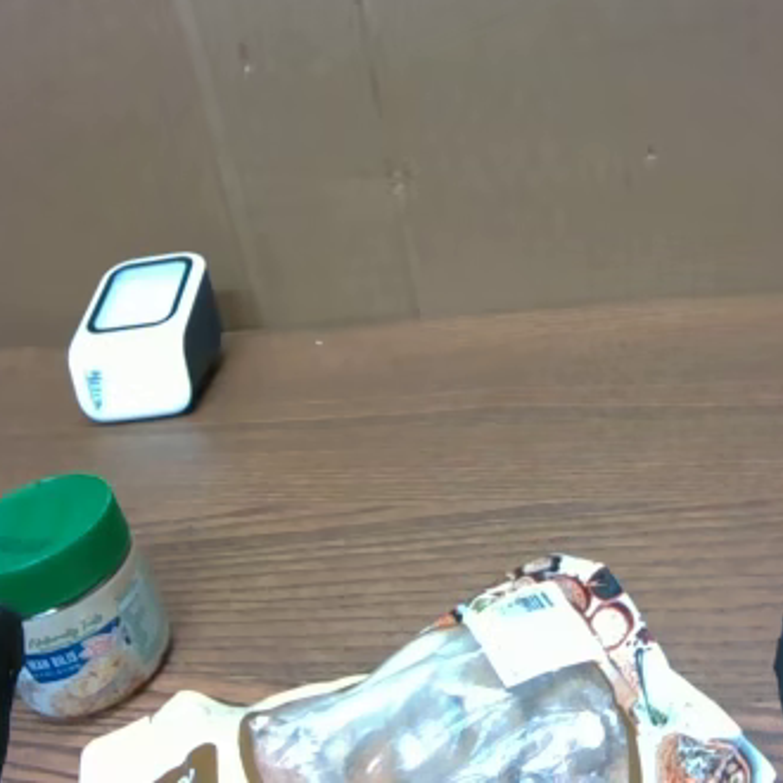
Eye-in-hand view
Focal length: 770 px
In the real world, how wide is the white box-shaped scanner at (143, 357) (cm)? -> I'd estimate 11.2 centimeters.
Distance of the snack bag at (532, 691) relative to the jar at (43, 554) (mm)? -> Looks like 190 millimeters.
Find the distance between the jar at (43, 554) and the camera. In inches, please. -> Around 11.6 inches.
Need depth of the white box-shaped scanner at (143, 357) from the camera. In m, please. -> It's roughly 0.549 meters from the lens.
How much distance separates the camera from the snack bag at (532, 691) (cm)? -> Somewhere near 26.2 centimeters.
